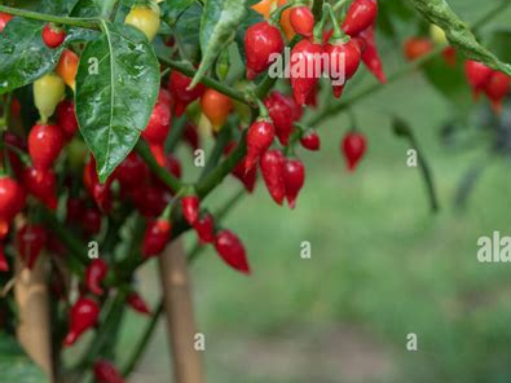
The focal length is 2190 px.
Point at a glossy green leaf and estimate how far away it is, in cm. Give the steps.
Location: (115, 93)
Opposite edges: (104, 180), (124, 25)
Apparent size = √((124 − 104)² + (180 − 25)²) = 156 px
Real size ≈ 7.3 cm
Depth = focal length × real size ÷ apparent size = 2190 × 7.3 ÷ 156 = 102.5 cm
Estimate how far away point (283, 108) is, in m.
1.131
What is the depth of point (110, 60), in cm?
102.3
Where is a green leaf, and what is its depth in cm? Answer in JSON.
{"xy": [443, 18], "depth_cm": 103.0}
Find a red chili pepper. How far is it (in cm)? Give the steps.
Location: (305, 69)
Opposite edges: (299, 105), (309, 42)
Apparent size = √((309 − 299)² + (105 − 42)²) = 64 px
Real size ≈ 3.1 cm
Depth = focal length × real size ÷ apparent size = 2190 × 3.1 ÷ 64 = 106.1 cm
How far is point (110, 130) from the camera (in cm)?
102.6
